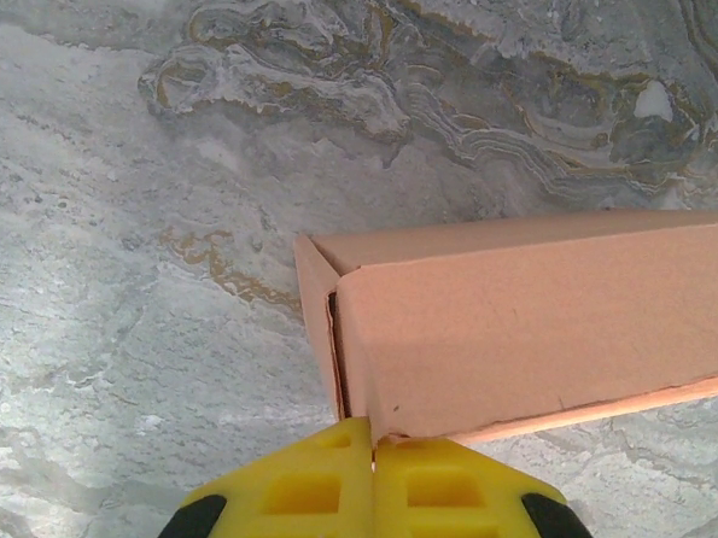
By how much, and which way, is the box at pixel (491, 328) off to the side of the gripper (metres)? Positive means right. +0.024
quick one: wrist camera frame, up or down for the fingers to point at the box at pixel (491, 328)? up
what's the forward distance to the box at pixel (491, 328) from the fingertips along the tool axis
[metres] 0.012
